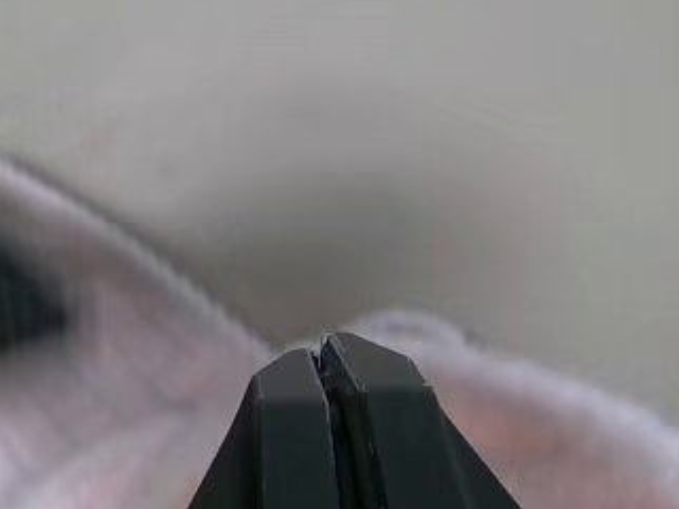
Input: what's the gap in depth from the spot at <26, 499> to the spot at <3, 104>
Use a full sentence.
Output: The camera's distance to the spot at <3, 104> is greater than its distance to the spot at <26, 499> by 16.1 centimetres.
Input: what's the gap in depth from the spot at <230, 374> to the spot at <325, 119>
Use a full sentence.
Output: The camera's distance to the spot at <325, 119> is greater than its distance to the spot at <230, 374> by 7.4 centimetres.
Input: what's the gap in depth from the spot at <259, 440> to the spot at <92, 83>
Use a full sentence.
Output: The camera's distance to the spot at <92, 83> is greater than its distance to the spot at <259, 440> by 25.0 centimetres.
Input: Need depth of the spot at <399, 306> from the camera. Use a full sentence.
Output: The range from the camera to the spot at <399, 306> is 19.2 centimetres.
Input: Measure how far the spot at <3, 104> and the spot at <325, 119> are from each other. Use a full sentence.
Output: The actual distance between the spot at <3, 104> and the spot at <325, 119> is close to 15.2 centimetres.
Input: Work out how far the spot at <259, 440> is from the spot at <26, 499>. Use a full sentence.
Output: The direct distance between the spot at <259, 440> and the spot at <26, 499> works out to 12.1 centimetres.
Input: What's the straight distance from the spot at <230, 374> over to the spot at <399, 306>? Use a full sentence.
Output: distance from the spot at <230, 374> to the spot at <399, 306> is roughly 4.1 centimetres
